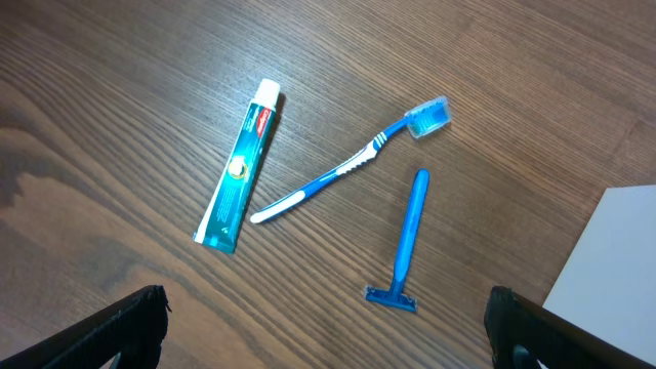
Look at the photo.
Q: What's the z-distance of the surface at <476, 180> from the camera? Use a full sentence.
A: The range from the camera to the surface at <476, 180> is 28 centimetres.
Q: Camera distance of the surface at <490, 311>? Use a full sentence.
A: The range from the camera to the surface at <490, 311> is 9 centimetres.
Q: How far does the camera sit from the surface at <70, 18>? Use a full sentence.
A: The z-distance from the camera to the surface at <70, 18> is 30 centimetres.
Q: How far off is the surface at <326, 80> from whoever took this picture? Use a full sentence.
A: The depth of the surface at <326, 80> is 29 centimetres.
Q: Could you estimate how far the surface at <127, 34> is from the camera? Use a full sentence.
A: The z-distance from the camera to the surface at <127, 34> is 29 centimetres.
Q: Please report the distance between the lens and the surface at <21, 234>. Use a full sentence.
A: Along the camera's viewing axis, the surface at <21, 234> is 28 centimetres out.
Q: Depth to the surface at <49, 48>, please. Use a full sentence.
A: Measured from the camera, the surface at <49, 48> is 29 centimetres away.
